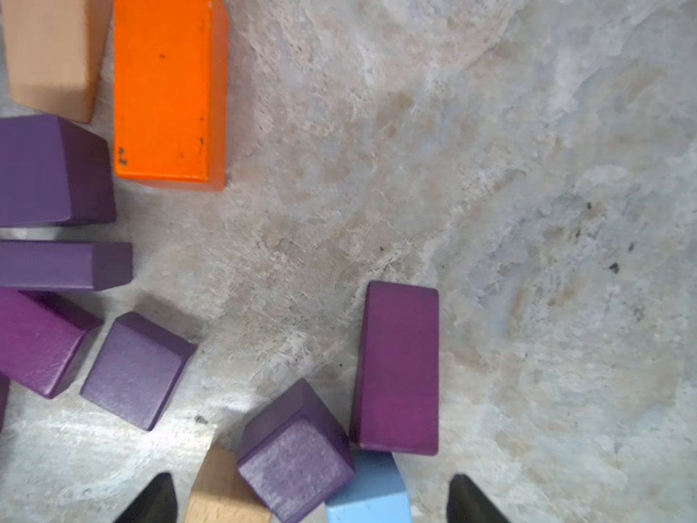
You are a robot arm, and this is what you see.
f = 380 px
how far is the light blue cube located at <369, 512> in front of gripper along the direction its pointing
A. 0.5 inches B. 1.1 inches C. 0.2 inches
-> B
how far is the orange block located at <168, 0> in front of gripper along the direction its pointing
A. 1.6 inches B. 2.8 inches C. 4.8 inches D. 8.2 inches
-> B
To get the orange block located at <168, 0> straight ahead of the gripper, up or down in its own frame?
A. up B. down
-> A
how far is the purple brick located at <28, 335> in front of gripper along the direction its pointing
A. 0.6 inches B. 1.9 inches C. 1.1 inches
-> B
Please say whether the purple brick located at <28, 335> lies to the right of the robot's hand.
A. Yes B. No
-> B
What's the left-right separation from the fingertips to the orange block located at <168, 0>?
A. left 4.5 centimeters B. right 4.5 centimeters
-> A
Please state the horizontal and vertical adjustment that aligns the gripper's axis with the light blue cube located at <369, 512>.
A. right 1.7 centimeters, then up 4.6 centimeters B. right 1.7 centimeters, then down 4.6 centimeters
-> B
